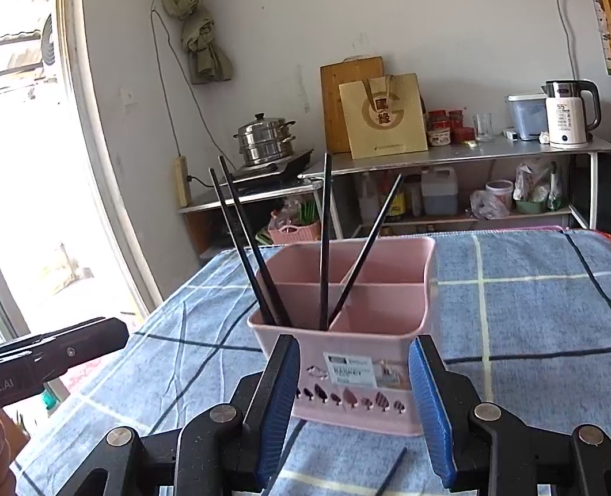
| far object the point at <469, 255> vs the point at <163, 175> | the point at <163, 175> |
| more distant: the point at <124, 39> or the point at <186, 301> | the point at <124, 39> |
| the point at <312, 15> distance to camera | 4.8ft |
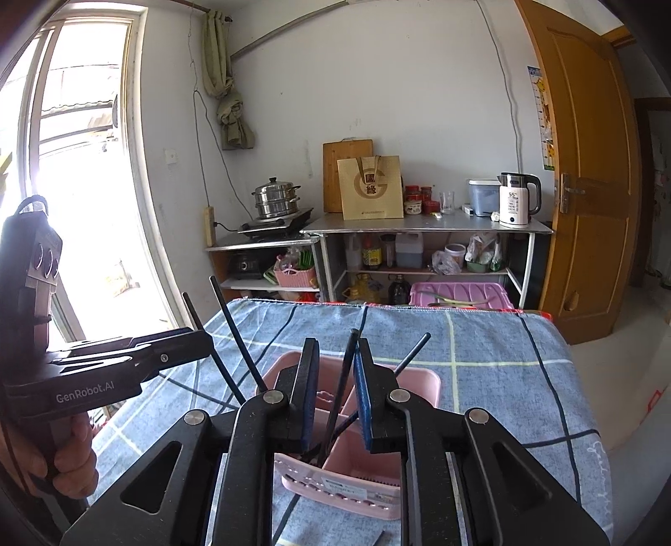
| far object the point at <406, 281> vs the point at <475, 165> | the point at <406, 281> |
| more distant: the point at <367, 300> or the point at <501, 362> | the point at <367, 300> |
| the point at <295, 102> distance to camera | 4.4ft |
